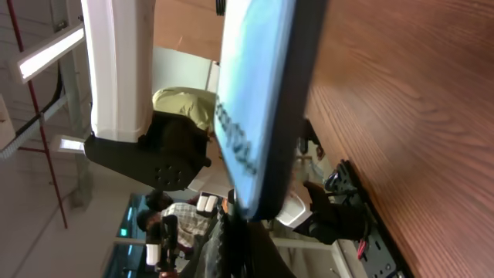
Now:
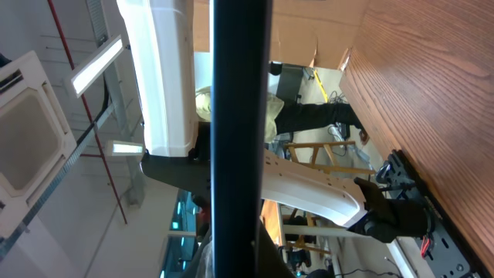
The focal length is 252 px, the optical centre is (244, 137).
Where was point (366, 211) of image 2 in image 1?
[311, 213]
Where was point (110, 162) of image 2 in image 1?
[55, 159]
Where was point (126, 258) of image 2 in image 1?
[62, 267]
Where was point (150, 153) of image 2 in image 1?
[96, 135]
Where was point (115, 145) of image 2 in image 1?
[63, 140]
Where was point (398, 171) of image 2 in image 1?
[344, 179]
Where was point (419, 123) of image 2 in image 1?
[365, 136]
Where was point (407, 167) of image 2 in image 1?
[352, 176]
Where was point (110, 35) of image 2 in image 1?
[71, 22]
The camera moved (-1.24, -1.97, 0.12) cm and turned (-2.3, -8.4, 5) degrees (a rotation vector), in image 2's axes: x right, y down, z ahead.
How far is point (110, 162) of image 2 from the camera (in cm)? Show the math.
In image 1: (55, 159)
Lens distortion: small
Without the rotation = (55, 159) rotated by (2.3, 8.4, -5) degrees = (110, 161)
Parallax in y = 161 − 162 = -1 px, too small to triangulate
Depth by eye ≈ 334.8 cm
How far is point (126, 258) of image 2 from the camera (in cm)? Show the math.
In image 1: (62, 267)
Lens distortion: small
Without the rotation = (62, 267) rotated by (2.3, 8.4, -5) degrees = (126, 257)
Parallax in y = 257 − 258 = -1 px, too small to triangulate
Depth by eye ≈ 327.6 cm
